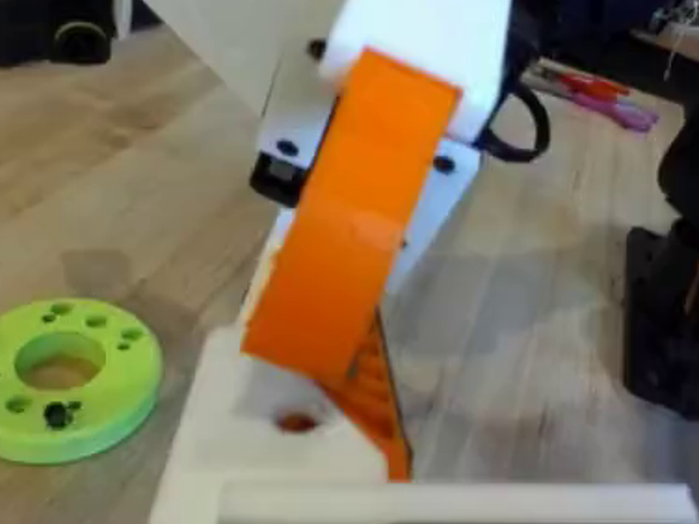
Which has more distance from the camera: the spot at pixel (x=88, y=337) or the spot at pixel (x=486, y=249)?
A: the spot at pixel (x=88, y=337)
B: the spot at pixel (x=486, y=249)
B
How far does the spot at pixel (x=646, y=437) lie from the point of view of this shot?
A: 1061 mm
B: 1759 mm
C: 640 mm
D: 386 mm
D
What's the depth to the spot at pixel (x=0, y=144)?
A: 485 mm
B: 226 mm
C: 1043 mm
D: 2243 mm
A
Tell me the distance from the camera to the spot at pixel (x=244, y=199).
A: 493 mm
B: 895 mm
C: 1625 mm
A
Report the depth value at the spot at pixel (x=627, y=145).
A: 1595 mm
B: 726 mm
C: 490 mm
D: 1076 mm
B
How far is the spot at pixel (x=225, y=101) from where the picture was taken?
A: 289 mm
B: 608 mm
B
